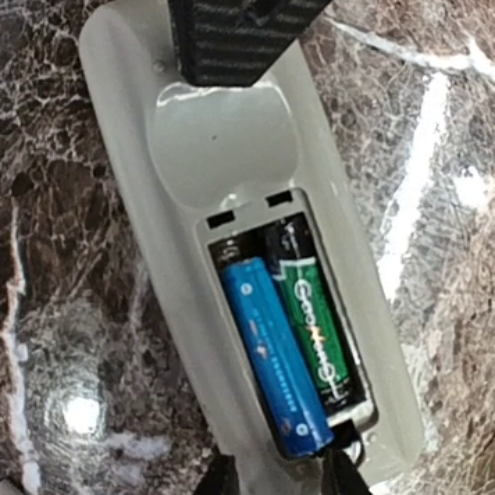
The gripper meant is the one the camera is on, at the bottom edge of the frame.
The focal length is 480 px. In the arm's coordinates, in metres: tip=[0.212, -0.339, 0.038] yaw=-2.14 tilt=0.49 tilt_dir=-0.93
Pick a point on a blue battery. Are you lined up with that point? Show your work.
Blue battery: at (269, 337)
Going straight down, the gripper lands at: (278, 465)
Error right in the picture ≈ -0.002 m
Error up in the picture ≈ 0.031 m
Picture right, in the arm's axes = (cos(yaw), sin(yaw)) = (cos(-2.14), sin(-2.14)) = (-0.539, -0.842)
Picture up, in the arm's axes = (-sin(yaw), cos(yaw)) = (0.842, -0.539)
Move = error right * picture right + error up * picture up = -0.002 * (-0.539, -0.842) + 0.031 * (0.842, -0.539) = (0.027, -0.015) m
Goal = tip + move = (0.212, -0.339) + (0.027, -0.015) = (0.239, -0.354) m
Distance to move = sqrt(0.027^2 + (-0.015)^2) = 0.031 m
Lined up (within 0.02 m)? 0.031 >= 0.02, so no
